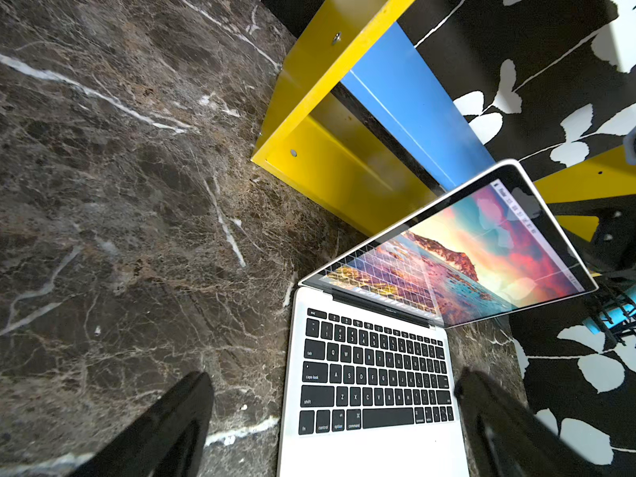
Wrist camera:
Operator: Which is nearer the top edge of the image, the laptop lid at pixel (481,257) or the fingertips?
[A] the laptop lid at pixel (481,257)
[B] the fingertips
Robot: A
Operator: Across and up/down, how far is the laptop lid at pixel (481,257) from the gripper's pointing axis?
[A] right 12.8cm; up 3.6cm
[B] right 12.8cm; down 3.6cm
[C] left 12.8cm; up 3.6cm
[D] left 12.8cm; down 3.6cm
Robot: B
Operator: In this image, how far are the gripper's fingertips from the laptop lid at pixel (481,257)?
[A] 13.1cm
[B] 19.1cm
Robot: B
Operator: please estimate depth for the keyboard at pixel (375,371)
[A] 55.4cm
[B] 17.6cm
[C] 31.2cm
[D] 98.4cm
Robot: C
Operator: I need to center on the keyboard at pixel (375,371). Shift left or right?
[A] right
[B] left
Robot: A
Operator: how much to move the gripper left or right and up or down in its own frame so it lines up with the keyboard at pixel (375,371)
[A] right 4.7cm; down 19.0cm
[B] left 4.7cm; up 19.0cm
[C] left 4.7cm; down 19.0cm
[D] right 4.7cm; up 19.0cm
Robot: A
